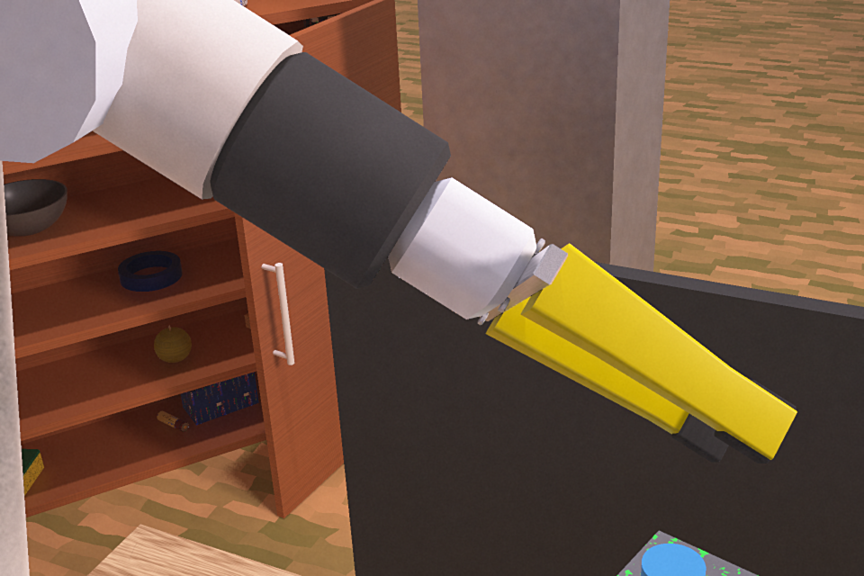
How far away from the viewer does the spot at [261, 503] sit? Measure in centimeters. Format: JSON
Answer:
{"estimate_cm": 181.6}
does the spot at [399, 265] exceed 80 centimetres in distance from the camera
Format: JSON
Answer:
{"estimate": false}
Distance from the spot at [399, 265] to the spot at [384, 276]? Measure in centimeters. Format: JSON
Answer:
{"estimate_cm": 70.1}
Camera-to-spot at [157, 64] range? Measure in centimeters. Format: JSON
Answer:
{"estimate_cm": 31.5}
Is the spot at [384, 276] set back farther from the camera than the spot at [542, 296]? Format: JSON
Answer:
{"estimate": true}
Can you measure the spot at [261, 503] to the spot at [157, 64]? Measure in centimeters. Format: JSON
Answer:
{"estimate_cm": 157.3}
